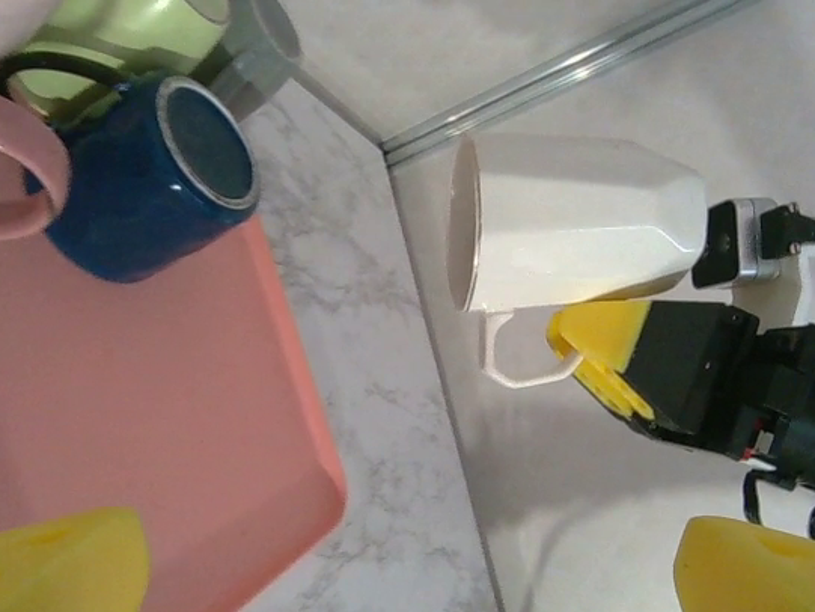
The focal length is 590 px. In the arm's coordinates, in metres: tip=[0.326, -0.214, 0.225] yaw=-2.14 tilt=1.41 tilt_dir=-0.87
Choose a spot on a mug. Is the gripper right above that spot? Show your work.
Mug: pixel (574, 222)
Where the gripper would land: left of the image
Gap right in the image ≈ 0.080 m
Gap up in the image ≈ 0.164 m
Image right, in the arm's axes = (cos(yaw), sin(yaw)) = (cos(-2.14), sin(-2.14)) = (-0.539, -0.842)
Image up, in the arm's axes = (-sin(yaw), cos(yaw)) = (0.842, -0.539)
Move = gap right × image right + gap up × image up = 0.080 × (-0.539, -0.842) + 0.164 × (0.842, -0.539) = (0.095, -0.156) m
Target = tip + move = (0.326, -0.214) + (0.095, -0.156) = (0.421, -0.370) m
Length of the move = √(0.095² + (-0.156)²) = 0.183 m
Lined up (within 0.02 m)? 0.183 ≥ 0.02, so no
